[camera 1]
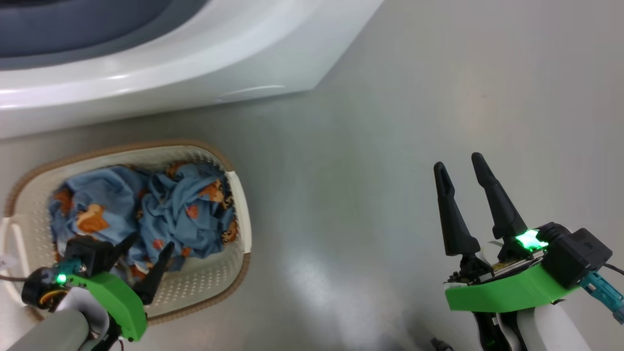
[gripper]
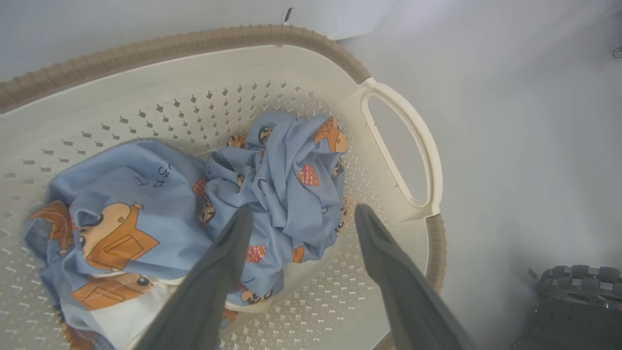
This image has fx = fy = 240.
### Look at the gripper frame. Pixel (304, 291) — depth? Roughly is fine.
I'd estimate 27 cm.

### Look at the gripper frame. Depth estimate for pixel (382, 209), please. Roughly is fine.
23 cm.

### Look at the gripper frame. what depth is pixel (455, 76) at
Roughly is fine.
It's about 40 cm away.

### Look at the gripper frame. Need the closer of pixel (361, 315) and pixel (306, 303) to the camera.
That's pixel (361, 315).

